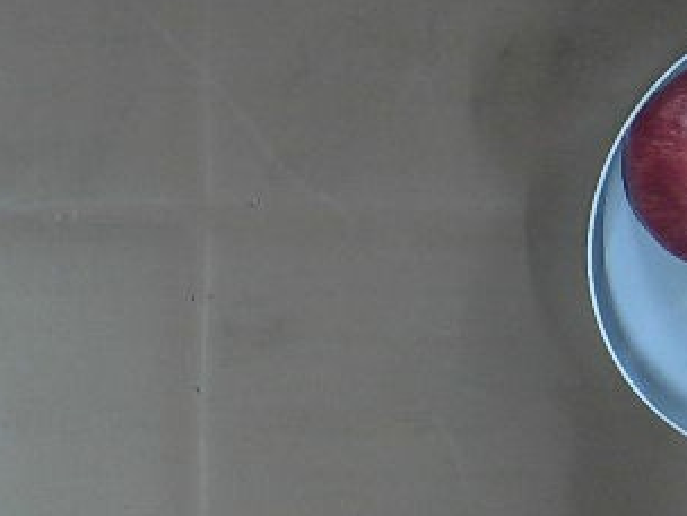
Query: How far is pixel (529, 7) from where the picture was taken (cm)? Use a full sentence.
Result: Seen from the camera, pixel (529, 7) lies at a depth of 42.5 cm.
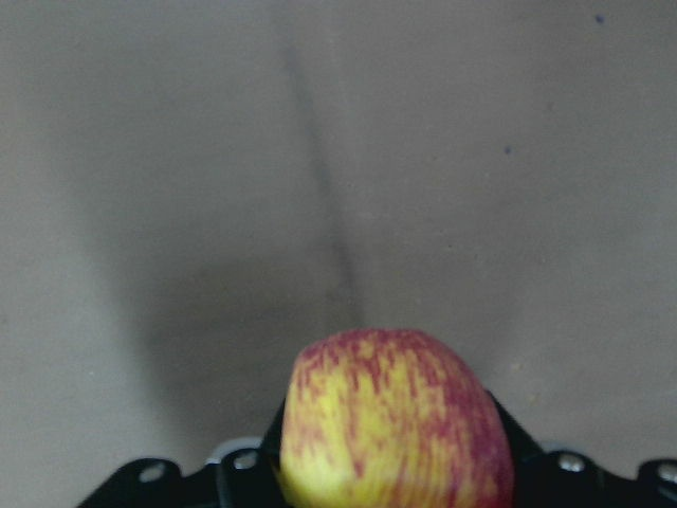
Query: How far is pixel (641, 115) from where the picture was taken (cm)? Use a full sentence.
Result: Seen from the camera, pixel (641, 115) lies at a depth of 14.9 cm.
